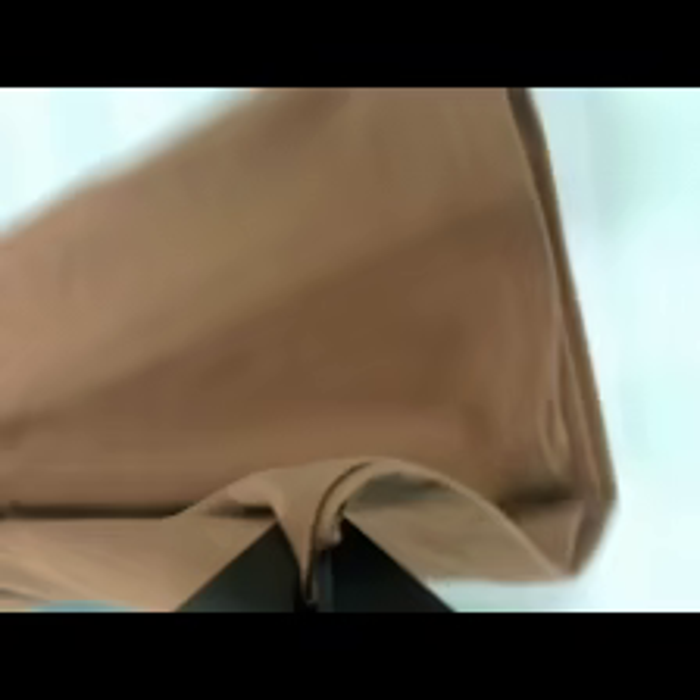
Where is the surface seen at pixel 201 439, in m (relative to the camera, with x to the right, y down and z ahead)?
(-0.046, 0.022, 0.320)

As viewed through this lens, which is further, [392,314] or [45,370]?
[45,370]

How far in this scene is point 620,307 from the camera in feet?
0.72

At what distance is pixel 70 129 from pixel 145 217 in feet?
0.21

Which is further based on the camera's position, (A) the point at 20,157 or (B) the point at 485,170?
(A) the point at 20,157

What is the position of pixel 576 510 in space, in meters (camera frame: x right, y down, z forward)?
(0.091, 0.041, 0.239)

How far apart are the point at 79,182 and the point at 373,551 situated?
0.857 feet

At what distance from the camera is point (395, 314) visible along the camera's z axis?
26.2 cm

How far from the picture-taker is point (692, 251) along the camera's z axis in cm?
20.5

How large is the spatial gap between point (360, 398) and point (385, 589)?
0.14 metres

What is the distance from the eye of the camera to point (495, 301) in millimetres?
241

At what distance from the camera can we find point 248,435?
1.006 feet

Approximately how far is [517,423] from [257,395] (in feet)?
0.36

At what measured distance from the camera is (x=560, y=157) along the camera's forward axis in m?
0.22

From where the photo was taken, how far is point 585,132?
0.701ft

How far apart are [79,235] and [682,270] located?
0.26 meters

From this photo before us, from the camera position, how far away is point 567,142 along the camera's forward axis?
0.713ft

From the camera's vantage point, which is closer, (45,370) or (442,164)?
(442,164)

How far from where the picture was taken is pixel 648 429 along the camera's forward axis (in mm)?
222

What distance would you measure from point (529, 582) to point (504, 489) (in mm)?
35

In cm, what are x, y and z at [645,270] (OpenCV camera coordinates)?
(10.1, -3.5, 21.3)
